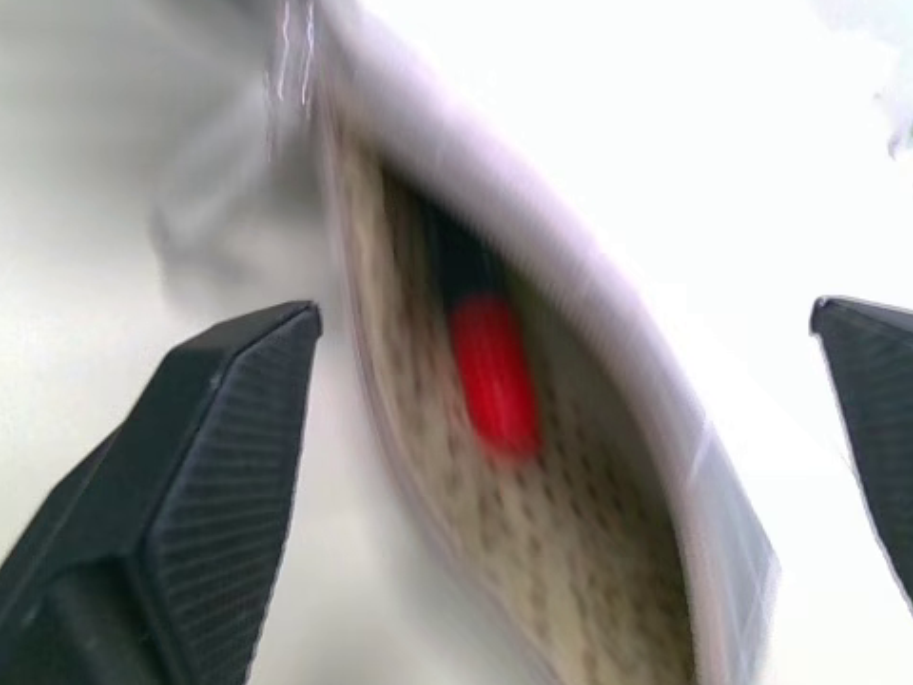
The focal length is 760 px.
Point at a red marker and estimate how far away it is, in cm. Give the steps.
Position in the image: (485, 332)
Edge pixels: (451, 337), (518, 322)
Size in the image = √((518 - 451)² + (337 - 322)²) = 69 px
True size ≈ 1.9 cm
Distance from the camera = focal length · true size / size in the image = 760 · 1.9 / 69 = 20.9 cm
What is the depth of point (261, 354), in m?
0.079
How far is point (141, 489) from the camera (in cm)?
6.0
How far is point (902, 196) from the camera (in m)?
0.564
